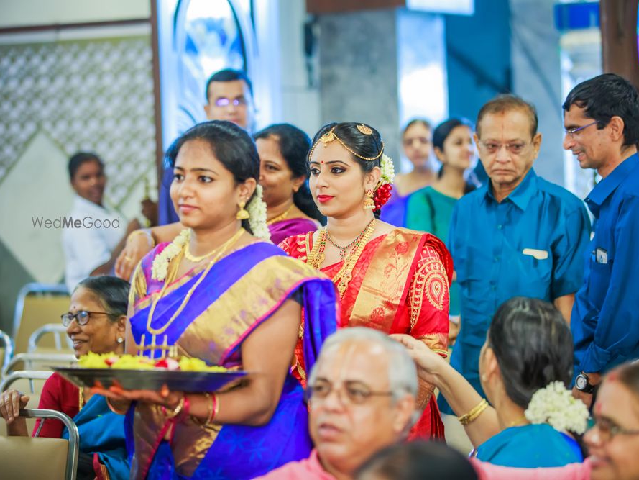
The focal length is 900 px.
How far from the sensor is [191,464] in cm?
226

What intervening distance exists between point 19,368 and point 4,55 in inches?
121

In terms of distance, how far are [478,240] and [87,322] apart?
1.51 meters

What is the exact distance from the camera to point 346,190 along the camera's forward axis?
2.85m

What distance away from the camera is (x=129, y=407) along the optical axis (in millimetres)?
2405

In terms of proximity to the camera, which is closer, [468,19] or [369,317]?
[369,317]

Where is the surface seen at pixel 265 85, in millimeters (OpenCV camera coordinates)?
(-310, -884, 5181)

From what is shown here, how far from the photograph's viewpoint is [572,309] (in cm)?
327

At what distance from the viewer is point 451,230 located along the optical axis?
12.1 ft

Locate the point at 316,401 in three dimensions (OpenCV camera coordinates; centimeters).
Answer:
(-1, 34, 187)

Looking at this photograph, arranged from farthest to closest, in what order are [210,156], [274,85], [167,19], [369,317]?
[274,85] → [167,19] → [369,317] → [210,156]

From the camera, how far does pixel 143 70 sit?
21.3ft

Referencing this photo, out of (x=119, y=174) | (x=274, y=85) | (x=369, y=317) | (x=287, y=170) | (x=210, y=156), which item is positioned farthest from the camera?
(x=119, y=174)

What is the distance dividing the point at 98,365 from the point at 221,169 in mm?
575

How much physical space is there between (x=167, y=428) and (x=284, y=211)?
1395 mm

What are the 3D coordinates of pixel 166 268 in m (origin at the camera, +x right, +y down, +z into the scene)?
(-0.41, 0.07, 2.39)

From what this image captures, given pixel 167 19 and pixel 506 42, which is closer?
pixel 167 19

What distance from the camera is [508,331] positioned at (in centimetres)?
201

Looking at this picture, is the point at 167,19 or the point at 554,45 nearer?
the point at 167,19

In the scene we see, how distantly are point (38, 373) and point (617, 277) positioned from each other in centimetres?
202

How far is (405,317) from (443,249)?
284mm

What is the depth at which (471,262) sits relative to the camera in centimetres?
352

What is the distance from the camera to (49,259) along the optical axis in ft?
21.7
